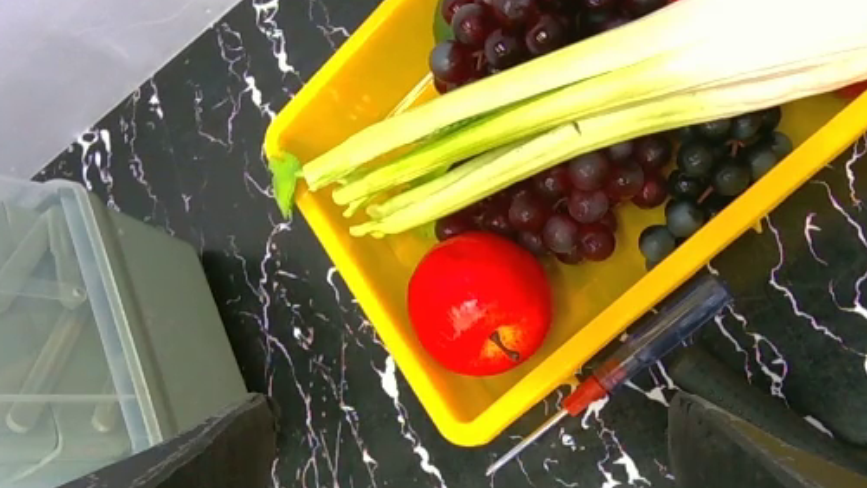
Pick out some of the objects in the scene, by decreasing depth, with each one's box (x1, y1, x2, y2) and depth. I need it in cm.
1. blue screwdriver: [486, 275, 732, 476]; 35.2 cm
2. red apple: [407, 232, 552, 376]; 34.1 cm

